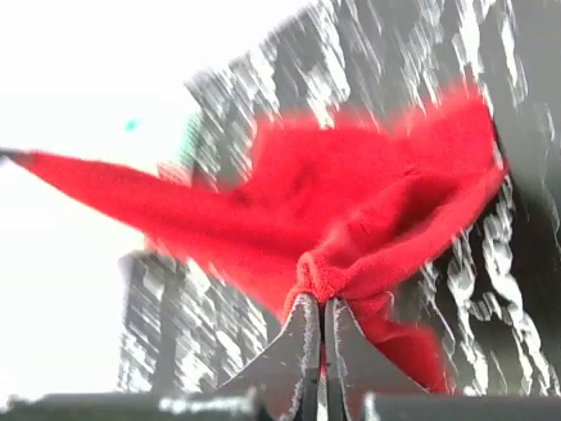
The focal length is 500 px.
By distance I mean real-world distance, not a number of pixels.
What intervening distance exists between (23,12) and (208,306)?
54.9 cm

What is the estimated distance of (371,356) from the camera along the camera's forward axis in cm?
9.4

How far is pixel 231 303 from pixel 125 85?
0.517 m

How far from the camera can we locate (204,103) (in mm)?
970

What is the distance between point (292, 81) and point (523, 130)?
1.302 ft

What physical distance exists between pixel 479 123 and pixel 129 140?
678 mm

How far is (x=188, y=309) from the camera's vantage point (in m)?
0.797

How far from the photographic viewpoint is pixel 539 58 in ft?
1.610

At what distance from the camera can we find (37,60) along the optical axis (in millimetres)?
953

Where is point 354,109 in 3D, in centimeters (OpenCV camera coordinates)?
(9.9, -13.2, 66.4)

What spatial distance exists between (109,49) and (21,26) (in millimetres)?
134

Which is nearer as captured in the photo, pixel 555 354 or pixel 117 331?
pixel 555 354

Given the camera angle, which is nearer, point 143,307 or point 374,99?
point 374,99

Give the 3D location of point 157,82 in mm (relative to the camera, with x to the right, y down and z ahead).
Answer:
(-228, -238, 983)

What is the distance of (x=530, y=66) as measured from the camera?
495mm

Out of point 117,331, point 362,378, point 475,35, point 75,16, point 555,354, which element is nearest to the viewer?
point 362,378

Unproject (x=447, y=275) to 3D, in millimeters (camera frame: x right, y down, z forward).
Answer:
(168, 65, 489)

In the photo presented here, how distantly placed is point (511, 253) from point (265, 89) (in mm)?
513

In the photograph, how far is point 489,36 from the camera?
0.545 meters

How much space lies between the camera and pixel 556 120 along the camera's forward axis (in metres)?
0.457

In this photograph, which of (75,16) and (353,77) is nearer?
(353,77)

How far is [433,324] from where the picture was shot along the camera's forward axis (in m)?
0.483

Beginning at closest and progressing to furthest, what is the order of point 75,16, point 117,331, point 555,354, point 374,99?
point 555,354 < point 374,99 < point 75,16 < point 117,331
